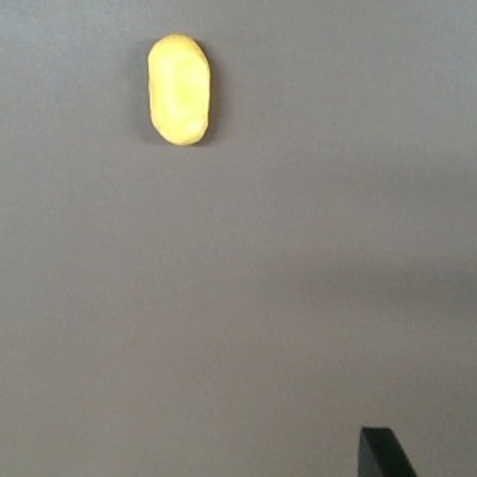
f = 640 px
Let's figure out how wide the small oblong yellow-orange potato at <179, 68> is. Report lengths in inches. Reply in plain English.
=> Edge to edge, the small oblong yellow-orange potato at <179, 68> spans 2.0 inches.
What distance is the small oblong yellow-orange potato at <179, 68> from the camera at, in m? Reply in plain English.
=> The distance from the camera to the small oblong yellow-orange potato at <179, 68> is 0.533 meters.
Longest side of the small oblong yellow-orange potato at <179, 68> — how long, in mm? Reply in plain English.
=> The true length of the small oblong yellow-orange potato at <179, 68>, not its pixel size, is 93 millimeters.
